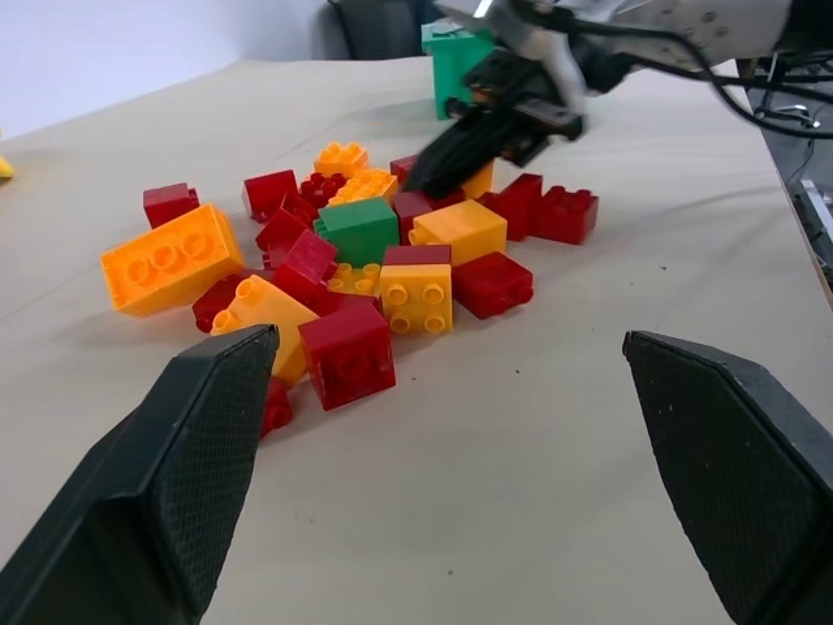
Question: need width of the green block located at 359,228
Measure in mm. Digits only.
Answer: 36

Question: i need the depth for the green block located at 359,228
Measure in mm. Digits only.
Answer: 260

